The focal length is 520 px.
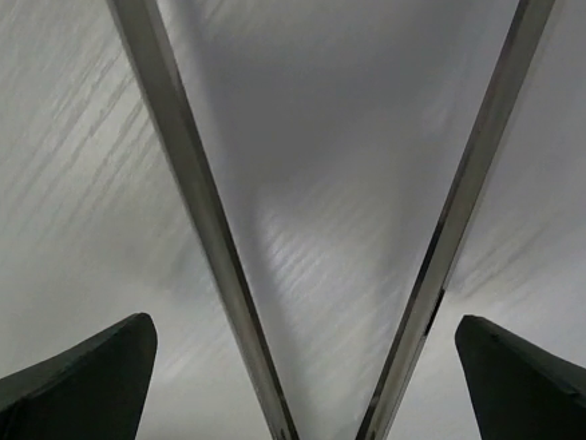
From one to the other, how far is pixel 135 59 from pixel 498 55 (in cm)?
8.6

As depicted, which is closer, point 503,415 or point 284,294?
point 503,415

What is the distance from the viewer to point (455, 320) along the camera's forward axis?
15.7 centimetres

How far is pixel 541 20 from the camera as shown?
4.66 inches

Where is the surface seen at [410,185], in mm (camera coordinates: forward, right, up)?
(139, 31, 9)

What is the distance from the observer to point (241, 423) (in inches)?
7.26

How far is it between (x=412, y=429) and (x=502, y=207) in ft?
0.295

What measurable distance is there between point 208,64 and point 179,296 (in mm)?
70

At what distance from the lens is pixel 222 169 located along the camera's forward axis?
14.1 cm

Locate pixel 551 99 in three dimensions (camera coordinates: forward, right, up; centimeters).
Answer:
(12.6, 6.3, 2.9)

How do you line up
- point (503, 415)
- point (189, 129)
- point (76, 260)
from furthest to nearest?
point (76, 260) → point (189, 129) → point (503, 415)

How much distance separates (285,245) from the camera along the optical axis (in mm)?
150

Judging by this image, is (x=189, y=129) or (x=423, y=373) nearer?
(x=189, y=129)

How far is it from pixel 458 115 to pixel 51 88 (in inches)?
3.97

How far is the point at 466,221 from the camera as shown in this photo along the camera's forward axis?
0.142 m

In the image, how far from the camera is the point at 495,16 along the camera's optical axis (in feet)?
0.390

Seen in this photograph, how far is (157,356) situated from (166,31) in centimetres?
10.2

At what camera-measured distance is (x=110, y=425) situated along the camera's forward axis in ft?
0.383

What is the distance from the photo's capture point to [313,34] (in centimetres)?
12.4

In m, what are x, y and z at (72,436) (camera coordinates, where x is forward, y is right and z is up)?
(0.099, -0.043, -0.042)

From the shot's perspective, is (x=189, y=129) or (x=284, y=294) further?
(x=284, y=294)

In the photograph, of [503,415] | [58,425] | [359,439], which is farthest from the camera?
[359,439]

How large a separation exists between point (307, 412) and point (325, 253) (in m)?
0.066
